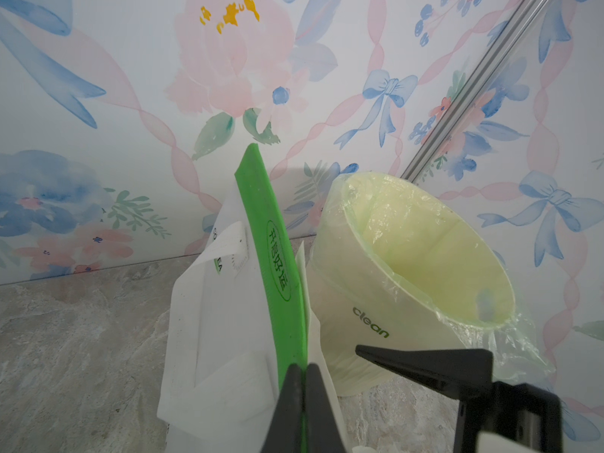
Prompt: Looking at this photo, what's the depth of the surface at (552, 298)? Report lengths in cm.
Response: 53.5

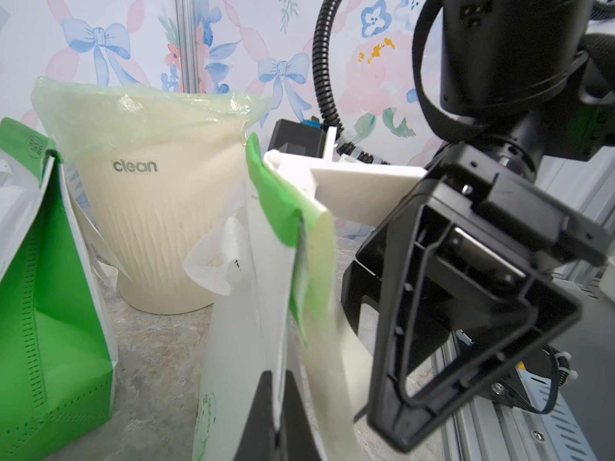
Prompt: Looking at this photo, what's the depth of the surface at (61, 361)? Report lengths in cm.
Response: 21.1

